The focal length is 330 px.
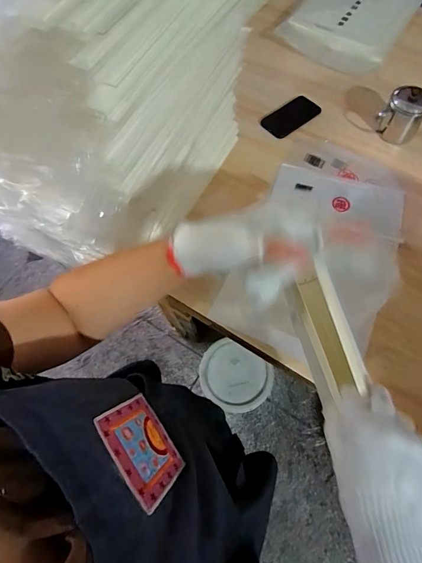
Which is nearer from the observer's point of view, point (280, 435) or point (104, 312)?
point (104, 312)

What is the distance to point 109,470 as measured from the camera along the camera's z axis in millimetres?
258

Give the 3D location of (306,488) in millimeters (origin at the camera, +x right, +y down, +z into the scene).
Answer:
(340, 728, 1190)

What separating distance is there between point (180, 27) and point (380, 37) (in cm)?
83.2

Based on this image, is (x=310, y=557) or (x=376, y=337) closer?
(x=376, y=337)

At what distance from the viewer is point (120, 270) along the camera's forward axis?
0.373 meters

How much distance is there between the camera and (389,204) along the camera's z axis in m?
0.666

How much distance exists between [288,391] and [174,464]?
1.099 metres

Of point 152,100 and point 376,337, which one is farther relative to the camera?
point 376,337

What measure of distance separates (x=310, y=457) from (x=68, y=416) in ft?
3.985

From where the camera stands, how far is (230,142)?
0.761m

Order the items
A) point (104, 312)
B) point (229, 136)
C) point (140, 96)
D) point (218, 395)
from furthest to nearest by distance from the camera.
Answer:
point (218, 395) > point (229, 136) > point (104, 312) > point (140, 96)

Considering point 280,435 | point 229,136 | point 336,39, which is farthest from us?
point 280,435

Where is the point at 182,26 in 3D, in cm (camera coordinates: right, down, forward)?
(-2.9, -27.1, 34.6)

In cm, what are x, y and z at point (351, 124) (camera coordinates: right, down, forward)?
(35.1, -38.9, 78.7)

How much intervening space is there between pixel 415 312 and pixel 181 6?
58.5 centimetres

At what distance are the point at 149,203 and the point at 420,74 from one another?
2.732ft

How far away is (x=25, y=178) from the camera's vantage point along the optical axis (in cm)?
29.8

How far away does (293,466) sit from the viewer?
1.231 metres

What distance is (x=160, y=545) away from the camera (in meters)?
0.248

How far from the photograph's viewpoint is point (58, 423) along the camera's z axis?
0.250m

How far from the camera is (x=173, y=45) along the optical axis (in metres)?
0.350

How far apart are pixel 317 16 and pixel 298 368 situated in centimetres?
96.4
